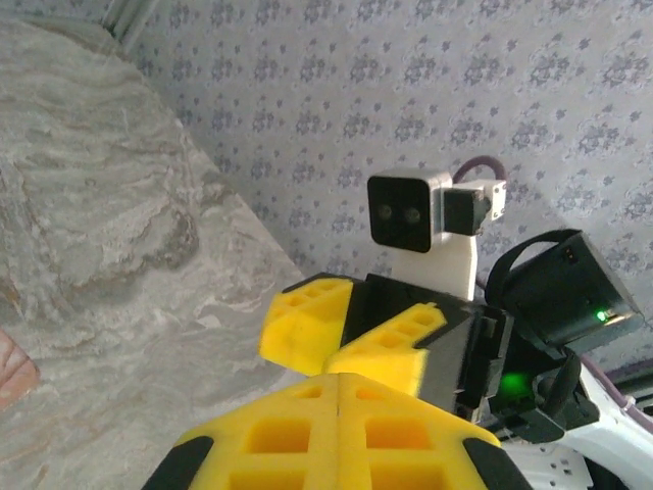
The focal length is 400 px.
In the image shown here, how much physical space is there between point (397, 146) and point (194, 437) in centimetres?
62.7

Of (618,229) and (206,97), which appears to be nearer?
(618,229)

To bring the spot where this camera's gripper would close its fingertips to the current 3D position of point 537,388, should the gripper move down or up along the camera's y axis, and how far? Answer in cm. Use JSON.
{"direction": "down", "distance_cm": 6.4}

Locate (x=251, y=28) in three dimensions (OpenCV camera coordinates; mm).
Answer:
(-133, -362, 661)

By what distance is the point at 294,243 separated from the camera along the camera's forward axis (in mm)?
783

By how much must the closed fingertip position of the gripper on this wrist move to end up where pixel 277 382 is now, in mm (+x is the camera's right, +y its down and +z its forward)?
(-77, 156, 466)

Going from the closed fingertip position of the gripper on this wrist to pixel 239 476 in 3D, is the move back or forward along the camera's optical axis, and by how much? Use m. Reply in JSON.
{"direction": "back", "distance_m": 0.035}

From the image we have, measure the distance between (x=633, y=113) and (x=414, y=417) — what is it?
630 millimetres

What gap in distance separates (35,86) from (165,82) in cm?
26.6

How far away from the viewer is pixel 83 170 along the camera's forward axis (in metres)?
0.508

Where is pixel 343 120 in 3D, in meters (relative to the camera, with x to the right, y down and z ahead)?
(0.020, -0.206, 0.663)

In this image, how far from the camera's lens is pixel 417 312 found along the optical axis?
179 millimetres

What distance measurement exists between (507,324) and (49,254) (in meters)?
0.453

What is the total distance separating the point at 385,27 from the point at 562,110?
280 mm

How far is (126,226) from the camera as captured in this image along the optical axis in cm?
51.3

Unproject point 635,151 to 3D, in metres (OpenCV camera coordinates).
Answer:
(0.413, -0.128, 0.538)

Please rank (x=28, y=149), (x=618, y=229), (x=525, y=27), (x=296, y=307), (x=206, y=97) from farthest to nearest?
(x=206, y=97) → (x=618, y=229) → (x=525, y=27) → (x=28, y=149) → (x=296, y=307)

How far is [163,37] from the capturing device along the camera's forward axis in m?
0.724

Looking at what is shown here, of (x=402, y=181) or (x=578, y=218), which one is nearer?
(x=402, y=181)

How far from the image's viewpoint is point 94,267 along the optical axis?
1.490ft

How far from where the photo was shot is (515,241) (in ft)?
2.083

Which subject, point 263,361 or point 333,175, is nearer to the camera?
point 263,361

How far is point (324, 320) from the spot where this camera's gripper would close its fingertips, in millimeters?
110

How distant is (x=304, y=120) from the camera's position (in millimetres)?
686

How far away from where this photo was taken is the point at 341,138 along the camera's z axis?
0.675 metres

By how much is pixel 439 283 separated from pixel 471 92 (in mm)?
468

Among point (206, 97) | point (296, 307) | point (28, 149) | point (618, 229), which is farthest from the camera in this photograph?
point (206, 97)
